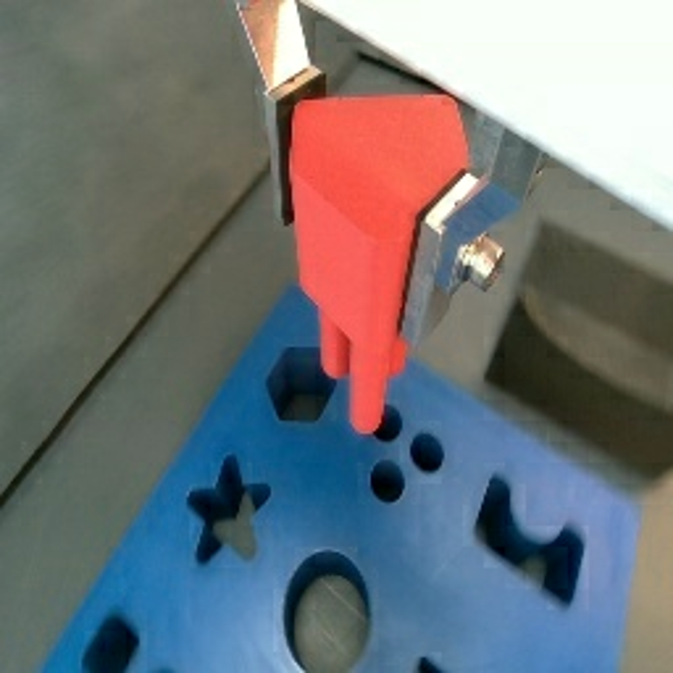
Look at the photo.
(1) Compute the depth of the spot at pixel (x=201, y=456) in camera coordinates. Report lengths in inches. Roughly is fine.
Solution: 9 inches.
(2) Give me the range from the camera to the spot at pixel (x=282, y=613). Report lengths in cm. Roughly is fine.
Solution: 20 centimetres.
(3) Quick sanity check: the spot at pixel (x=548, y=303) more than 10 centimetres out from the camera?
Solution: Yes.
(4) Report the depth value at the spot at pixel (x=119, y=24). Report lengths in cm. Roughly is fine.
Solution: 32 centimetres.
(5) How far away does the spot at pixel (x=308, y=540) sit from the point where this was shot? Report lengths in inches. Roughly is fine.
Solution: 9 inches.
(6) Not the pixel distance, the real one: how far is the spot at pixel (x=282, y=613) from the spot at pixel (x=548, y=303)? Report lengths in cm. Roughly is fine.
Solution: 27 centimetres.
